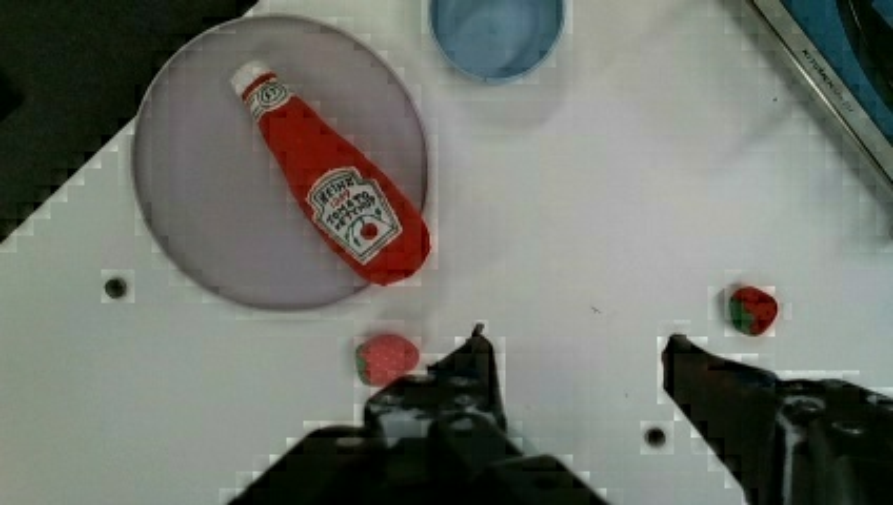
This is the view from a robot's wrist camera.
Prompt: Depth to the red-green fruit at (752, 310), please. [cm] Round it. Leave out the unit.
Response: 56

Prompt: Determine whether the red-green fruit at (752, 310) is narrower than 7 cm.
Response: yes

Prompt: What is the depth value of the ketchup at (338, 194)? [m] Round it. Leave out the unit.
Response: 0.47

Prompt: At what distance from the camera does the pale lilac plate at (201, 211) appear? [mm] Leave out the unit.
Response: 538

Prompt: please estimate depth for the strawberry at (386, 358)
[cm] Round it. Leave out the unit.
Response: 54

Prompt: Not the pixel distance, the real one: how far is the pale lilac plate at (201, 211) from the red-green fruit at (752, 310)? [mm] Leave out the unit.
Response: 473

